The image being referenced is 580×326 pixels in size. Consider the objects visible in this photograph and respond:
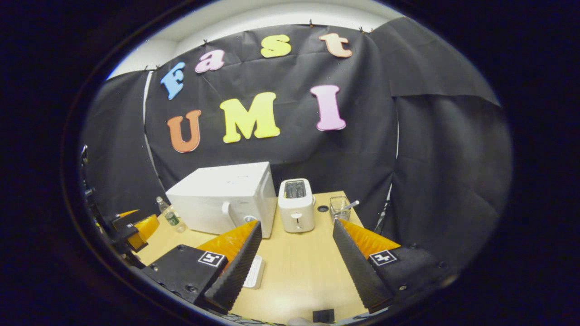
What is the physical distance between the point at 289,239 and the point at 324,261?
0.558 ft

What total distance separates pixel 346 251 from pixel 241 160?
845mm

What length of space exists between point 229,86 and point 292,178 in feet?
2.556

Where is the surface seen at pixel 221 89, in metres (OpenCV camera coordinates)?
(-0.444, -0.550, 0.703)

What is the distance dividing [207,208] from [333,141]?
0.747 m

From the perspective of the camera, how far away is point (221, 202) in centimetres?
41.5

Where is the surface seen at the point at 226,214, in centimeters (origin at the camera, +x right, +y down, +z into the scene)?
(-20.7, 17.1, 39.4)

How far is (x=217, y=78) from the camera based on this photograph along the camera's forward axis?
67.2 cm

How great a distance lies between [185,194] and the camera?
420mm

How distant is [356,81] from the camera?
686mm

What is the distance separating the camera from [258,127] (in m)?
0.807

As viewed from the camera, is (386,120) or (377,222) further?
(377,222)

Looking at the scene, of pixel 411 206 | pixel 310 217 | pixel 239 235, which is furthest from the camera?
pixel 411 206

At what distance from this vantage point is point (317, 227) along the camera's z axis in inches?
21.26

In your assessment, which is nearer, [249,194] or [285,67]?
[249,194]

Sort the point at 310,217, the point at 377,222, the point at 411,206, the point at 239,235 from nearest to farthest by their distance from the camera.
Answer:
the point at 239,235 < the point at 310,217 < the point at 411,206 < the point at 377,222

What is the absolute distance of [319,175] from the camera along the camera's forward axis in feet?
2.896

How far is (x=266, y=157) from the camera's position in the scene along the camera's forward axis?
0.853 meters

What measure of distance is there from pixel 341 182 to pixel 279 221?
1.665 ft

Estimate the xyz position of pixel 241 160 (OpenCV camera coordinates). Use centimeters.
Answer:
(-31.6, -4.6, 84.9)

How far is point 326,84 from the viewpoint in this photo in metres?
0.712

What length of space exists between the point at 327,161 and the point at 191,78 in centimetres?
116.1
